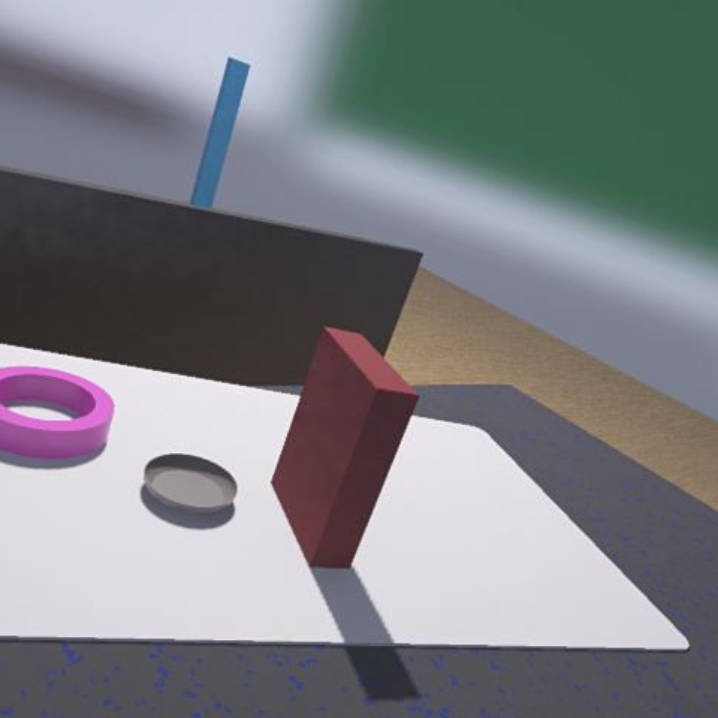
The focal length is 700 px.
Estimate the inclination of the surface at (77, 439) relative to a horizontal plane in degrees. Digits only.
90
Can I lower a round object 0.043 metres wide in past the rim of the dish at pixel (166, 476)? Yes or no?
Yes.
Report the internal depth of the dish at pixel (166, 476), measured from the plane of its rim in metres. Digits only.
0.011
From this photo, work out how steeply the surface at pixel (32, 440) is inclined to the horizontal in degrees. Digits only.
90
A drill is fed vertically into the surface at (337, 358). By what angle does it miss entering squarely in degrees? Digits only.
89
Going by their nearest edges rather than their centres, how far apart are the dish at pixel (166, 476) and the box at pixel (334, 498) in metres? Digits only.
0.039
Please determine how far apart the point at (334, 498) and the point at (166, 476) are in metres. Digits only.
0.144
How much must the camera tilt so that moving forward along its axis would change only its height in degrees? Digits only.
73
